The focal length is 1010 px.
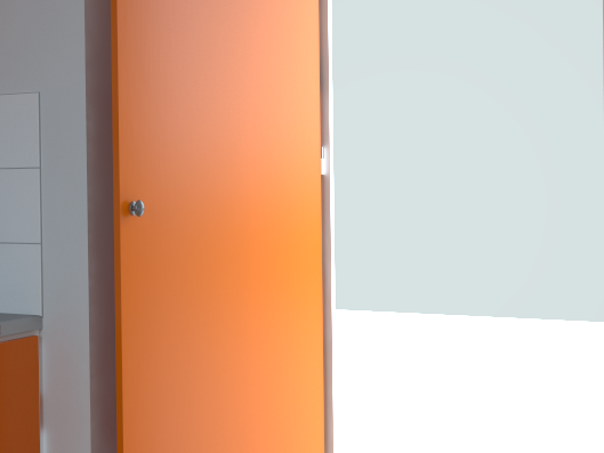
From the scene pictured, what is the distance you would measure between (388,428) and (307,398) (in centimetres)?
643

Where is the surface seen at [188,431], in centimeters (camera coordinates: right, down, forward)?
(-29, 52, 262)

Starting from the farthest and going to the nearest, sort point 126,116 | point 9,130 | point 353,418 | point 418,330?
point 418,330, point 353,418, point 9,130, point 126,116

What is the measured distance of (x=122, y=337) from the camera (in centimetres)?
242

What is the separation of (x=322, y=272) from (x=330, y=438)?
0.52 m

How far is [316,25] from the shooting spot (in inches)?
122

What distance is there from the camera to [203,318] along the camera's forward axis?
2.67m

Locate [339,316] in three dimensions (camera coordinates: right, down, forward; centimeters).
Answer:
(64, 151, 1706)

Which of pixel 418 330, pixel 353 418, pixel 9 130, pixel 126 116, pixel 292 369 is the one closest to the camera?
pixel 126 116

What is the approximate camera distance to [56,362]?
2532 millimetres

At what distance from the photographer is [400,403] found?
10.4m

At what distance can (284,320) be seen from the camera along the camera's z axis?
2.98 meters

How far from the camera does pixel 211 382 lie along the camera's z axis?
2.70 m

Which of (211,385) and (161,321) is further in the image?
(211,385)

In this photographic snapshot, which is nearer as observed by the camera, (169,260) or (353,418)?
(169,260)

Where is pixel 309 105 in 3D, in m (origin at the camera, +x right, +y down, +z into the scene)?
(0.02, -0.37, 3.07)

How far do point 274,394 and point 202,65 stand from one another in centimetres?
96

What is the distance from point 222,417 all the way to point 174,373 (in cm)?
24

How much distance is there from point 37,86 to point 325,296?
112 centimetres

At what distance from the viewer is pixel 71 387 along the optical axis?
8.25 ft

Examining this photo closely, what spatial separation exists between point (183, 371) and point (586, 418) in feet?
25.1

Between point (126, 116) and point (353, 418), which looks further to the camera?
point (353, 418)

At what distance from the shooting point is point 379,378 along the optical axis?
11.7 meters
